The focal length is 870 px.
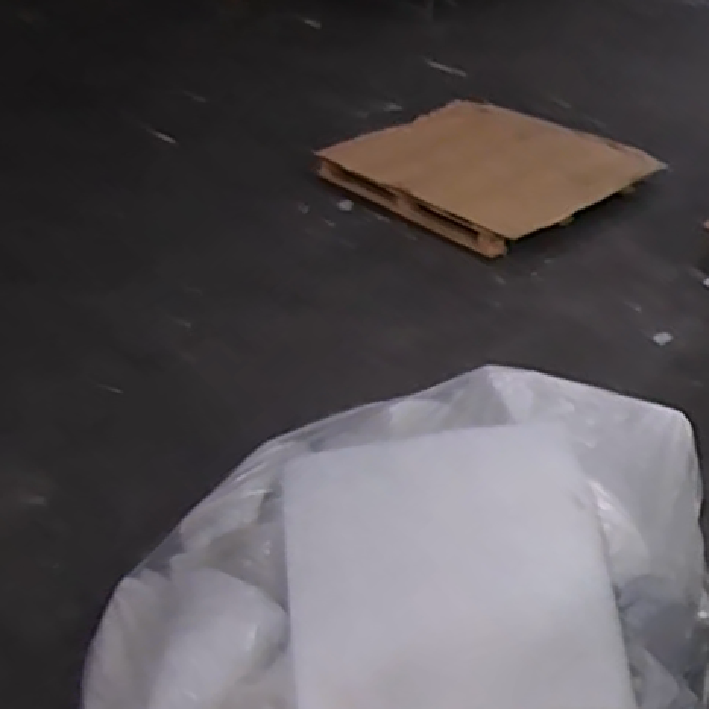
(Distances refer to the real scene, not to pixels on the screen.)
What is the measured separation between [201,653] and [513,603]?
51.6 centimetres

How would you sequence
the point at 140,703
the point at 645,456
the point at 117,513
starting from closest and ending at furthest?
the point at 140,703 < the point at 645,456 < the point at 117,513

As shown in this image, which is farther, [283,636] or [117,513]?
[117,513]

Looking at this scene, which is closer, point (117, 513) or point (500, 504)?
point (500, 504)

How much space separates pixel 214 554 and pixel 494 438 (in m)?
0.56

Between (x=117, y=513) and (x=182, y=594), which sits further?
(x=117, y=513)

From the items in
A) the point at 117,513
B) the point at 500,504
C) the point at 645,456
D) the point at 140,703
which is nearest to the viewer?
the point at 140,703

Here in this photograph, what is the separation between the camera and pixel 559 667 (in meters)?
1.39

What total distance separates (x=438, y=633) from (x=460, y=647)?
41 mm

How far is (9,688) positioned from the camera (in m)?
1.93

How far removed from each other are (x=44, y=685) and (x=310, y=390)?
92.8cm

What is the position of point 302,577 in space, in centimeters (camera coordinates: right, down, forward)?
(-8.5, 37.0, 143.7)

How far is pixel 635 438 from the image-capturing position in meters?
1.81

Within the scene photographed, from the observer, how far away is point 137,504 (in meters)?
2.02

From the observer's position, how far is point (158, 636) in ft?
4.89

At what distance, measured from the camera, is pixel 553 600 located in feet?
4.76

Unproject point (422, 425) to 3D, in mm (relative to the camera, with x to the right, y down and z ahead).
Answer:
(138, 145, 1751)

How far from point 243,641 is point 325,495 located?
0.924 feet

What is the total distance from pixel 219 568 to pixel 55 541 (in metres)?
0.60

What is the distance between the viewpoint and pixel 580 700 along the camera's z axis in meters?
1.36

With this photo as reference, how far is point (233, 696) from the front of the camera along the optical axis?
4.397ft

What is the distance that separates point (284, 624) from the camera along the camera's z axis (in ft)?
4.69

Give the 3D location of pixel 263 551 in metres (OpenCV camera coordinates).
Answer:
(-0.167, 0.363, 1.592)
